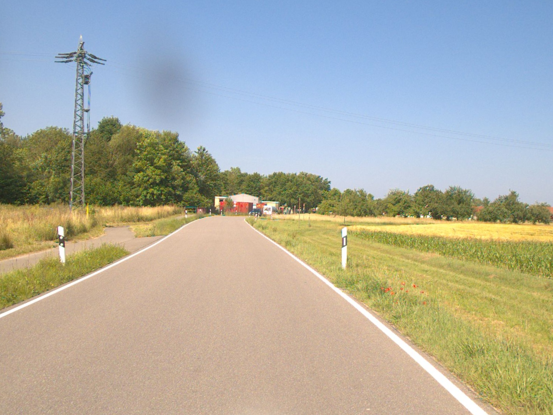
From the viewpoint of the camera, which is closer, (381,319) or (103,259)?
(381,319)

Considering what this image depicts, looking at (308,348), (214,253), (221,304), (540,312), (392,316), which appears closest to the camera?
(308,348)

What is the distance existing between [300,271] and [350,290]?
408cm

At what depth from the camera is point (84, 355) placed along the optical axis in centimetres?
641

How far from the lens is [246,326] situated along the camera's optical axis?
810 cm

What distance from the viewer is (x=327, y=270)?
49.6 ft

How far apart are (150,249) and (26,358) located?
1735 centimetres

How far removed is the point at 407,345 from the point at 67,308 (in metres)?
5.34

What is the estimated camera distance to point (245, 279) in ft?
44.6

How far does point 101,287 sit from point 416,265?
702 inches

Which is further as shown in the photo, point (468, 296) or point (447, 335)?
point (468, 296)

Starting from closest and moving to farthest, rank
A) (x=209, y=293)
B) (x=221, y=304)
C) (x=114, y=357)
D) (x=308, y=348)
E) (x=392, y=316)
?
(x=114, y=357) < (x=308, y=348) < (x=392, y=316) < (x=221, y=304) < (x=209, y=293)

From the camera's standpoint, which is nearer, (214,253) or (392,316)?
(392,316)

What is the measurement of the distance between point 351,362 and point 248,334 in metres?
1.86

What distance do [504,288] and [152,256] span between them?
11.2 metres

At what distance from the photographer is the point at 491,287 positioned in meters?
18.6

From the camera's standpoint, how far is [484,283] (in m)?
20.1

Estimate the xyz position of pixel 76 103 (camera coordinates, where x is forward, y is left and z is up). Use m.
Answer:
(47.76, 15.80, 7.83)

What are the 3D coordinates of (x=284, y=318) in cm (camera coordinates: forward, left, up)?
(869, -11, -152)

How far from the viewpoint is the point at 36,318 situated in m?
8.72

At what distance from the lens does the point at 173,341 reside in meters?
7.14

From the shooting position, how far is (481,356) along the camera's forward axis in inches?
231

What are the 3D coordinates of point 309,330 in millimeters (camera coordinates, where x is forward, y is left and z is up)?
(7863, -431, -1519)
